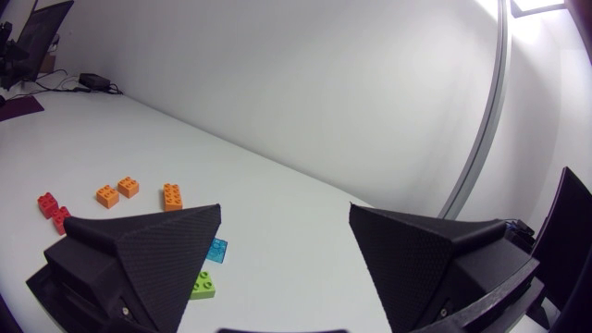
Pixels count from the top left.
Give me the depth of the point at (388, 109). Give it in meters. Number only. 0.718
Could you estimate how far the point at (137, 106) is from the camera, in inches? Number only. 29.4
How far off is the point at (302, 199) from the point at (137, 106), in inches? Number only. 31.8
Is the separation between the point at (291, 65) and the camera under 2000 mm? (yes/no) Yes
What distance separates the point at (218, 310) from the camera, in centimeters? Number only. 19.2
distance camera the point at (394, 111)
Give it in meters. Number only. 0.717
